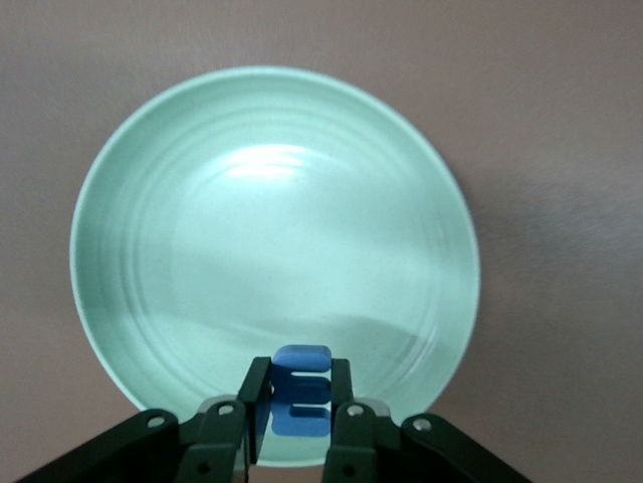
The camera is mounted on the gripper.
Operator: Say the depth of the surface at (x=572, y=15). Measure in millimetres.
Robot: 174mm.
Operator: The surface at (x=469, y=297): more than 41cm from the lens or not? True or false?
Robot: False.
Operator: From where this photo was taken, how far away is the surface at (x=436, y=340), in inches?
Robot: 7.6in.
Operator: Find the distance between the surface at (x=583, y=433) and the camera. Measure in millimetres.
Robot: 215mm.
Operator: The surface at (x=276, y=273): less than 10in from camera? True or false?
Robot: True.
